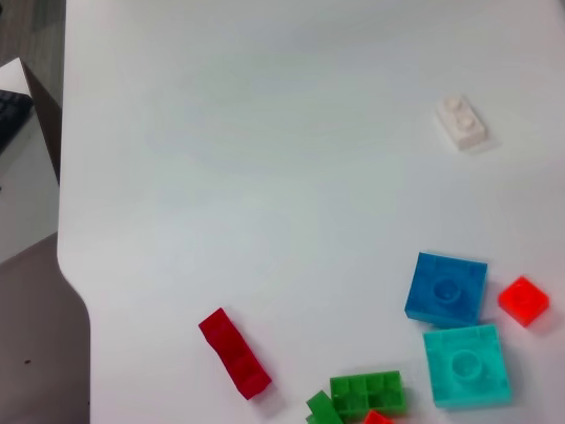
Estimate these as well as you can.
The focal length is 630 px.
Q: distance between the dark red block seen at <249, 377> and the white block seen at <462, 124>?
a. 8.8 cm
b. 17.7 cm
b. 17.7 cm
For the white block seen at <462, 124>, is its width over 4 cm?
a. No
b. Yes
a. No
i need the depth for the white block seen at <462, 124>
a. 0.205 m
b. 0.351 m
b. 0.351 m
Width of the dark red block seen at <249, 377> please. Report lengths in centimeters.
1.4 cm
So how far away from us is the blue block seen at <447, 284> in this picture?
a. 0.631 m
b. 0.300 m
b. 0.300 m
